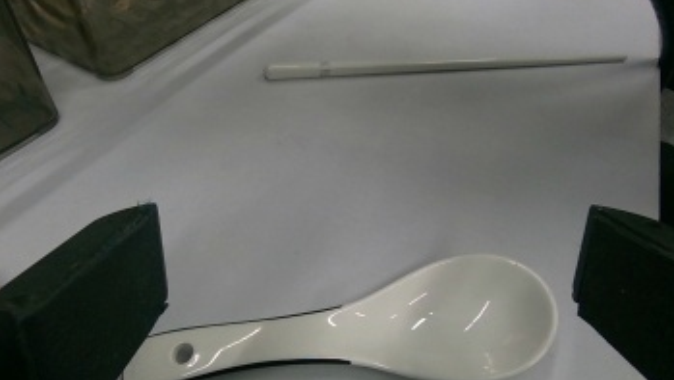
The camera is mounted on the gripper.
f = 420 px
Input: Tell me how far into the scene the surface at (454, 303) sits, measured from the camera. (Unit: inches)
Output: Depth: 5.7 in.
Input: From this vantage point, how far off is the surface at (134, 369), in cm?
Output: It's about 12.4 cm away.
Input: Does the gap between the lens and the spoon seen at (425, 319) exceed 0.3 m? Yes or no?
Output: no
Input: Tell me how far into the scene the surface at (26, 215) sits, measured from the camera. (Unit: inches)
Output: I'd say 6.3 in.
